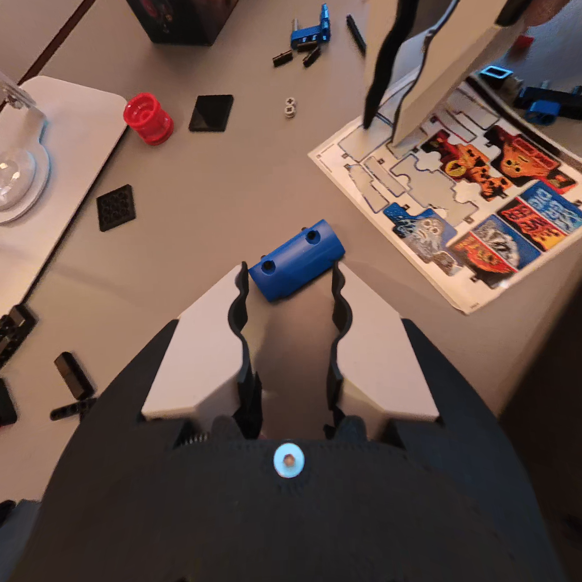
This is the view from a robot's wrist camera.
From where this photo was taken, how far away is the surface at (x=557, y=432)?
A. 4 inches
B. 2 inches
A
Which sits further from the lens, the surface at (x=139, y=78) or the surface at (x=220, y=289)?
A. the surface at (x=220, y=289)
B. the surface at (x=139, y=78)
B
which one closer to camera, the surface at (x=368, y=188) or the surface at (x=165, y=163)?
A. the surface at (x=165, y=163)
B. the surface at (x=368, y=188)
B
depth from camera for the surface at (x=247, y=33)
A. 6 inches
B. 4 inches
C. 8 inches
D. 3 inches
C
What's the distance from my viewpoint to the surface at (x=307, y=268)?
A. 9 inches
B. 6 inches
B
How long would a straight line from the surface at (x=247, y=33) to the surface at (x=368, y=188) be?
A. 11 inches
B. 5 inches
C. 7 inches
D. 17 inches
C
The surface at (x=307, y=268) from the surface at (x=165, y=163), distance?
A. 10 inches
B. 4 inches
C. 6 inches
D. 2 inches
C
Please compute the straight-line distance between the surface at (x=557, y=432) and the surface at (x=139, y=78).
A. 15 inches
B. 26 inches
A
